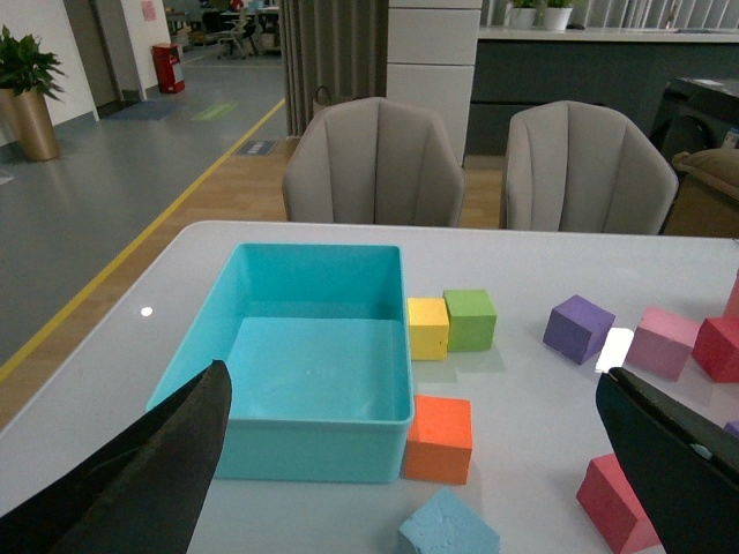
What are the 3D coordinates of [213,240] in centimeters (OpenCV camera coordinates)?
(-31.4, -8.6, 92.8)

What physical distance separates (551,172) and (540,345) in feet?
1.80

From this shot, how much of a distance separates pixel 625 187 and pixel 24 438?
1.18m

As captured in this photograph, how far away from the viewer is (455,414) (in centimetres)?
45.7

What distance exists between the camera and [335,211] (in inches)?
42.75

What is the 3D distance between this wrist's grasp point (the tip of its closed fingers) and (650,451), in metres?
0.05

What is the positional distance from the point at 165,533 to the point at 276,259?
614 mm

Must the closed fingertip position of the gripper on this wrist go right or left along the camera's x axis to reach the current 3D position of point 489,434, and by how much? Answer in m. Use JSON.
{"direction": "right", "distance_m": 0.125}

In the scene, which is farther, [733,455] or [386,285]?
[386,285]

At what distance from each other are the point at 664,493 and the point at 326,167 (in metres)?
1.01

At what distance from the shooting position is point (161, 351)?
0.63m

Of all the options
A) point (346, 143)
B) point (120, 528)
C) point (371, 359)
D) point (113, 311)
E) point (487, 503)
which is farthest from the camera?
point (346, 143)

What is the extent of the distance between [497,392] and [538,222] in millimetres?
620

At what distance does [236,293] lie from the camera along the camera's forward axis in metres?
0.65

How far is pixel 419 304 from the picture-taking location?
24.15 inches

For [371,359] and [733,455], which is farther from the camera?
[371,359]

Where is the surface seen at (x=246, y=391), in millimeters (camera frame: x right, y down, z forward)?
(-149, 132, 562)

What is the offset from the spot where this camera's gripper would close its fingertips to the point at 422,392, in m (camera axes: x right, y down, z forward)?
(0.056, 0.113, 0.463)

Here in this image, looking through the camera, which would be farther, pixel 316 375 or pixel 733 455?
pixel 316 375

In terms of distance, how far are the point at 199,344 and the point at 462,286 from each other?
0.43 meters

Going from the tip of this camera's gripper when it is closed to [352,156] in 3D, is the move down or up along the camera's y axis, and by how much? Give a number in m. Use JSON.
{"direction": "up", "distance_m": 0.307}

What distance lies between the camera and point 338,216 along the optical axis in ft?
3.58

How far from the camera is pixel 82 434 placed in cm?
51.1

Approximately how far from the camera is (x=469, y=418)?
45.3 cm

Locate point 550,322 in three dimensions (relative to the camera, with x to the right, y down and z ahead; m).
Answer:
(0.245, 0.053, 0.620)

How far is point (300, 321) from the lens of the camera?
2.238 feet

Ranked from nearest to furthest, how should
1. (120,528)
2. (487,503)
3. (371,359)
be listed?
(120,528) → (487,503) → (371,359)
